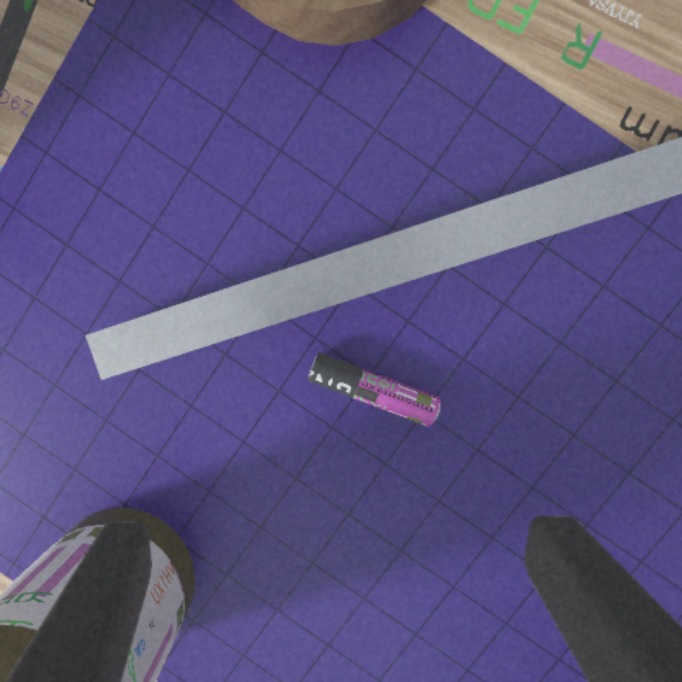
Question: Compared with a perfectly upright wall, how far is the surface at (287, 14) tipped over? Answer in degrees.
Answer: 0

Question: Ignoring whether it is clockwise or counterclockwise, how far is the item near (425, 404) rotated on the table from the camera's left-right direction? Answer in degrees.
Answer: 21

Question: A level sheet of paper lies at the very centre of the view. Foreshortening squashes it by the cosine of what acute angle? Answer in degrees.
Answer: 6

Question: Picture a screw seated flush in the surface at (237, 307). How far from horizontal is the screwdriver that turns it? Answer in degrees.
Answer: 90

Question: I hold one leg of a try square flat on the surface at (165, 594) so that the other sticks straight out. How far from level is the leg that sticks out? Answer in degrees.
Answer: 0

